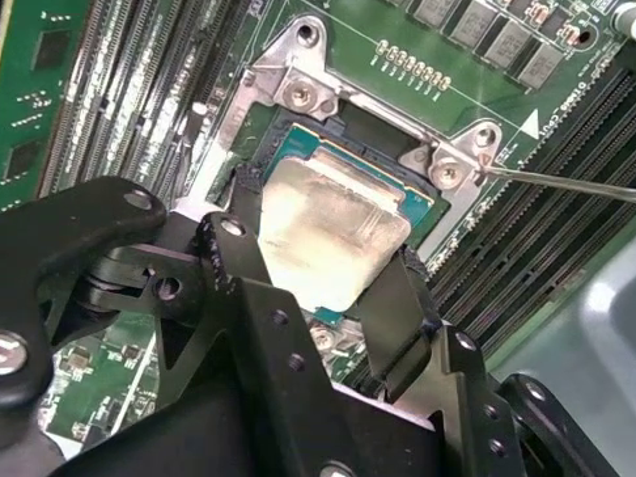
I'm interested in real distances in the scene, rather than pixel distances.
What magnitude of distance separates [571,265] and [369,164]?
7.6 cm

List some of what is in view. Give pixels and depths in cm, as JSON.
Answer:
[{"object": "cpu", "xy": [329, 228], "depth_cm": 14.5}, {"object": "thin locking lever", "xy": [603, 189], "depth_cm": 11.0}]

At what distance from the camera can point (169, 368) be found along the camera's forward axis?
0.10m

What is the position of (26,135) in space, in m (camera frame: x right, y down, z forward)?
(-0.071, -0.025, 0.123)

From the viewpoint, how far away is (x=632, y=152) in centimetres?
15.0

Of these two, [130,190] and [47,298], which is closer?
[47,298]

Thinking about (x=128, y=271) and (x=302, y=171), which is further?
(x=302, y=171)

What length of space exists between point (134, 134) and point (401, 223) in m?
0.08

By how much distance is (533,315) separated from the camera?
180 mm

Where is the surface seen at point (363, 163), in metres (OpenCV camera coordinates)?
(0.012, -0.020, 0.144)

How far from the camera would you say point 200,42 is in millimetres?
130

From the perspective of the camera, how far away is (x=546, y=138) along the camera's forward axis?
0.487ft

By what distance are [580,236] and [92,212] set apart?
0.14 metres

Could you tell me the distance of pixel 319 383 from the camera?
2.99 inches

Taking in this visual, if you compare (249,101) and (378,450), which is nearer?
(378,450)

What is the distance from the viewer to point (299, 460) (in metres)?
0.06

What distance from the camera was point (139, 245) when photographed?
3.84 inches

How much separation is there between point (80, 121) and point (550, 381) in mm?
166
